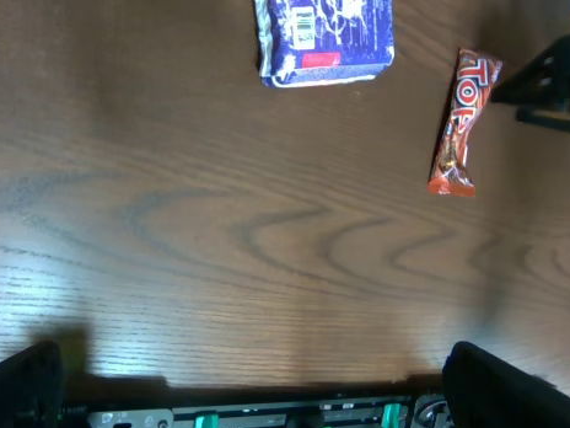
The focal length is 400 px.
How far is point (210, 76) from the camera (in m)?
0.362
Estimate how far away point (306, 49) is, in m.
0.337
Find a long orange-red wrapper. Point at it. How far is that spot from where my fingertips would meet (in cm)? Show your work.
Where the fingertips would meet: pixel (247, 363), depth ≈ 9.5 cm
Long orange-red wrapper: pixel (450, 182), depth ≈ 49.6 cm
Forward = object depth − fingertip depth = 49.6 − 9.5 = 40.1 cm
Right of the fingertips ≈ 24.9 cm
Down from the fingertips ≈ -8.3 cm
Straight-line distance = √(forward² + right² + down²) = √(40.1² + 24.9² + (-8.3)²) = 47.9 cm
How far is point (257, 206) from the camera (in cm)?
39.8
